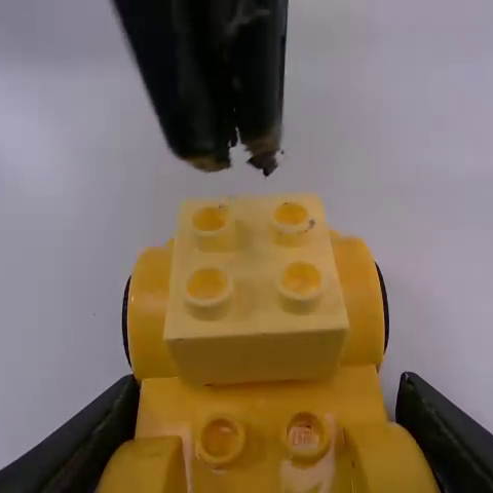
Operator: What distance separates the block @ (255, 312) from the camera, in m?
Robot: About 0.072 meters.
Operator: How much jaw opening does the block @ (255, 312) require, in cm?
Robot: About 3.2 centimeters.
